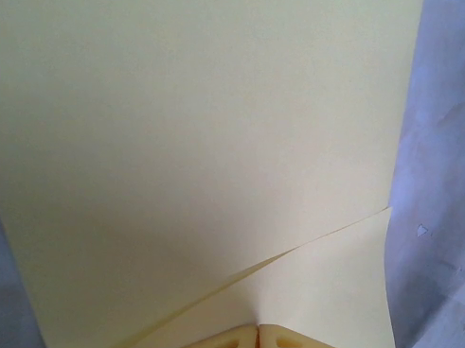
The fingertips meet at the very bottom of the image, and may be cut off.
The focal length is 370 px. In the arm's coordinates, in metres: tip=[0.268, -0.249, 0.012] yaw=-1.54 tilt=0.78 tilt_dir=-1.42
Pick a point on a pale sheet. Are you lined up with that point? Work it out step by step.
Pale sheet: at (175, 130)
Going straight down, the gripper lands at: (253, 340)
Gap right in the picture: about -0.018 m
Gap up in the picture: about 0.056 m
Picture right, in the arm's axes = (cos(yaw), sin(yaw)) = (cos(-1.54), sin(-1.54)) = (0.031, -1.000)
Picture up, in the arm's axes = (-sin(yaw), cos(yaw)) = (1.000, 0.031)
Move = gap right * picture right + gap up * picture up = -0.018 * (0.031, -1.000) + 0.056 * (1.000, 0.031) = (0.055, 0.020) m
Target = tip + move = (0.268, -0.249) + (0.055, 0.020) = (0.323, -0.229) m
Length of the move = sqrt(0.055^2 + 0.020^2) = 0.059 m
Lined up (within 0.02 m)? 0.059 >= 0.02, so no
